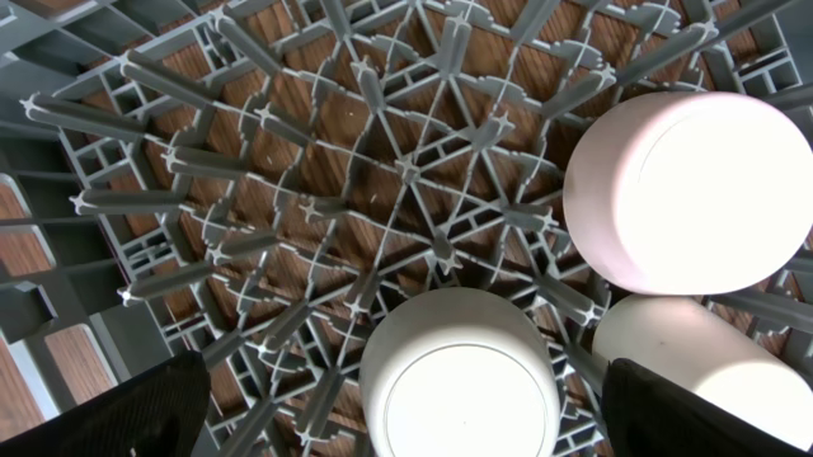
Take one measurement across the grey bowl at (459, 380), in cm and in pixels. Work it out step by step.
Physical span: about 10.1 cm
Opposite edges: (360, 372), (551, 372)
Span in pixels = 551 - 360 = 191 px
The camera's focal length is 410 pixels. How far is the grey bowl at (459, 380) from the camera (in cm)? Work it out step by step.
Distance from the camera = focal length * physical span / span in pixels = 410 * 10.1 / 191 = 21.7 cm
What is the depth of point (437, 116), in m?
0.275
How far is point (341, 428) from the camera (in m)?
0.289
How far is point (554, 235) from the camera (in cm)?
27.9
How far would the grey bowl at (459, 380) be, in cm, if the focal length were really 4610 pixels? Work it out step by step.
Distance from the camera = focal length * physical span / span in pixels = 4610 * 10.1 / 191 = 243.8 cm
